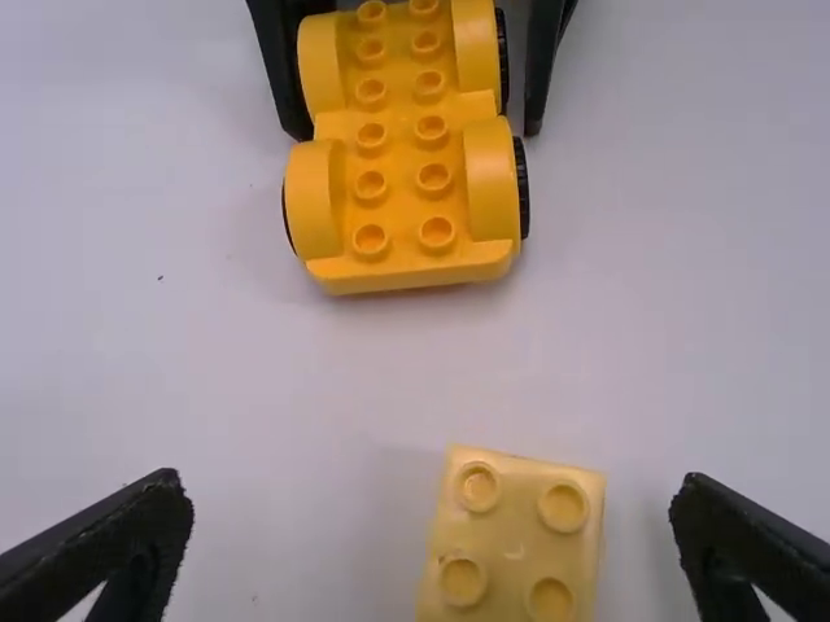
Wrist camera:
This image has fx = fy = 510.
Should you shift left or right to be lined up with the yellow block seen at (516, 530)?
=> right
